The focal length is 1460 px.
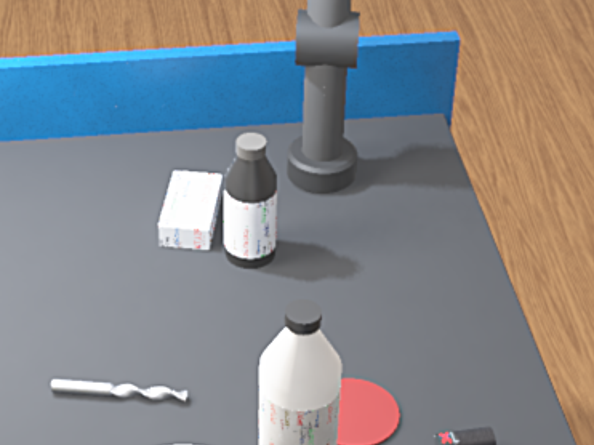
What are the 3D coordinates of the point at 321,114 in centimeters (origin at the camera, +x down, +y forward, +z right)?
(-11.8, 159.0, 2.6)

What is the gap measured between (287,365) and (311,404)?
39 millimetres

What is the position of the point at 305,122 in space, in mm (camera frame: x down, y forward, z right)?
(-111, 1613, 9)

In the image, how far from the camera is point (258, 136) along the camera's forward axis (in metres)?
1.472

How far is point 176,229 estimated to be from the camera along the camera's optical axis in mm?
1543

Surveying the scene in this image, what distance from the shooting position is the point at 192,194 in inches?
62.42

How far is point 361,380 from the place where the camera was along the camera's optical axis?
1404mm

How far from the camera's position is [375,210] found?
1.619 meters

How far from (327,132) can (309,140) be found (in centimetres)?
2.5

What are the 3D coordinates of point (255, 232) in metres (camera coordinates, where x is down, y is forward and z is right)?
(0.011, 1.505, -0.043)

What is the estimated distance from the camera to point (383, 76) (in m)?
1.726

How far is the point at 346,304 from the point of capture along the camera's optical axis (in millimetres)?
1495

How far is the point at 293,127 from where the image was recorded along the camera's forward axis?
5.715ft

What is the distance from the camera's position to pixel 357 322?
58.04 inches
